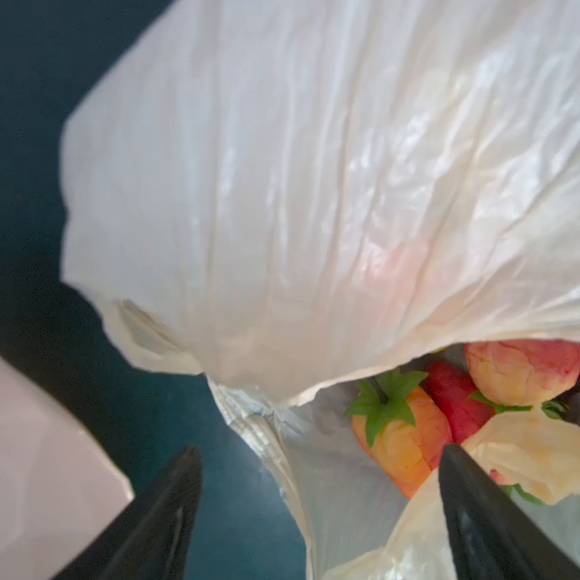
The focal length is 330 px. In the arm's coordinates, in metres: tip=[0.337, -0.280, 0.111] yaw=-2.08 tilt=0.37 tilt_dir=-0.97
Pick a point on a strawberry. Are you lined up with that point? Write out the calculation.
Strawberry: pixel (397, 419)
Going straight down, the gripper lands at: (288, 354)
Error right in the picture ≈ 0.050 m
Error up in the picture ≈ -0.020 m
Picture right, in the arm's axes = (cos(yaw), sin(yaw)) = (cos(-2.08), sin(-2.08)) = (-0.487, -0.873)
Picture up, in the arm's axes = (-sin(yaw), cos(yaw)) = (0.873, -0.487)
Move = error right · picture right + error up · picture up = 0.050 · (-0.487, -0.873) + (-0.020) · (0.873, -0.487) = (-0.042, -0.034) m
New position = tip + move = (0.337, -0.280) + (-0.042, -0.034) = (0.295, -0.314) m
Length of the move = √((-0.042)² + (-0.034)²) = 0.054 m
Lined up (within 0.02 m)? 0.054 ≥ 0.02, so no
